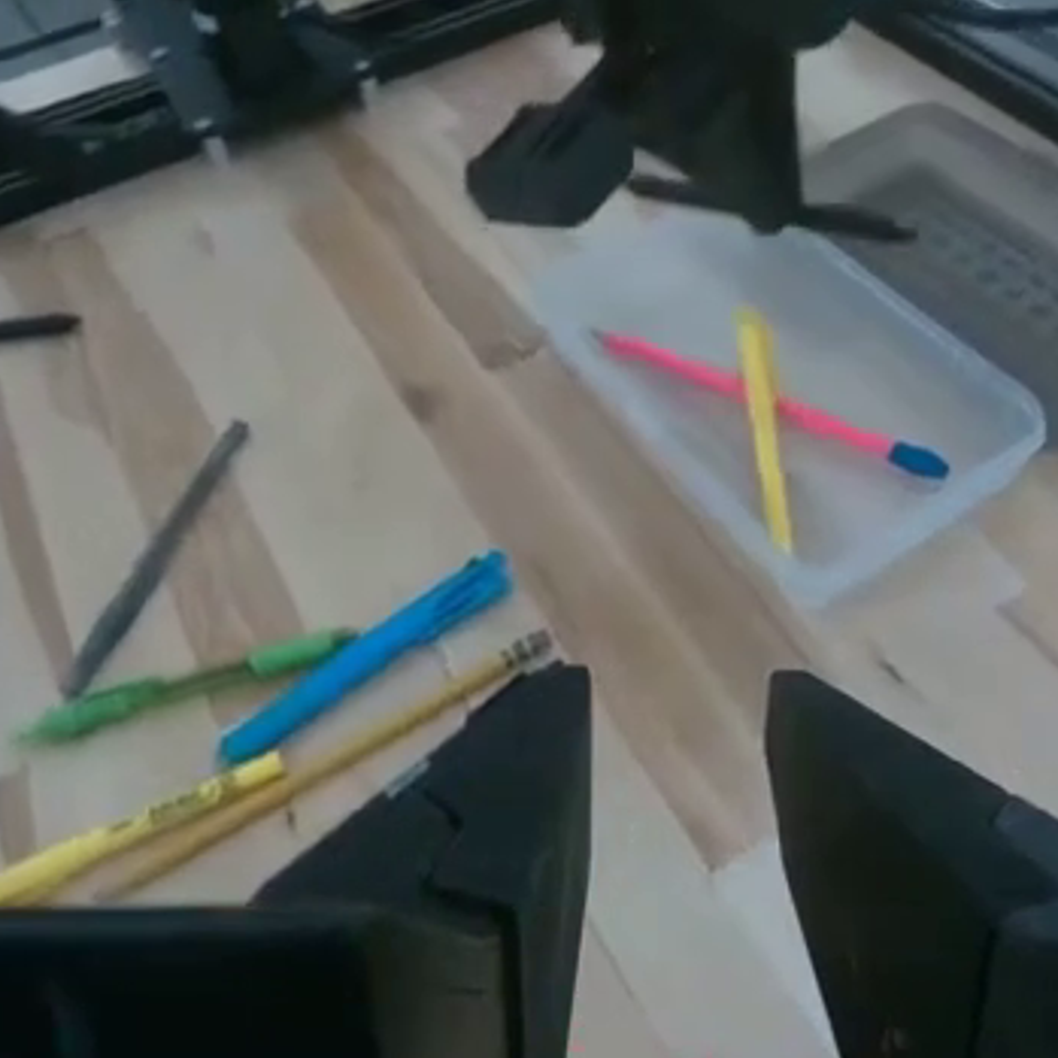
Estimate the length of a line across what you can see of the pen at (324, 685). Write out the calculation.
True size ≈ 13.2 cm
Opposite edges: (222, 753), (506, 567)
Apparent size = √((506 − 222)² + (753 − 567)²) = 339 px
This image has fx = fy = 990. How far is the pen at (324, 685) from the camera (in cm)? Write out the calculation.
Depth = focal length × true size / apparent size = 990 × 13.2 / 339 = 38.5 cm
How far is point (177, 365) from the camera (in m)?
0.517
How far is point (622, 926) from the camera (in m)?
0.335
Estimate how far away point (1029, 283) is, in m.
0.494
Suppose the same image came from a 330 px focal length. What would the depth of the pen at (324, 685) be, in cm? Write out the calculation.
Depth = focal length × true size / apparent size = 330 × 13.2 / 339 = 12.8 cm
